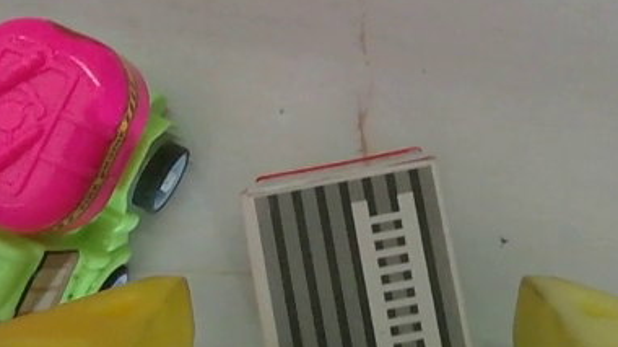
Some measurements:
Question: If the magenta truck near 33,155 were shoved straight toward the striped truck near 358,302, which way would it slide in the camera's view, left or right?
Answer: right

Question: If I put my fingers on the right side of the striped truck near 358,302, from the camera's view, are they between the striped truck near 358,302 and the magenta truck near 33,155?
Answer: no

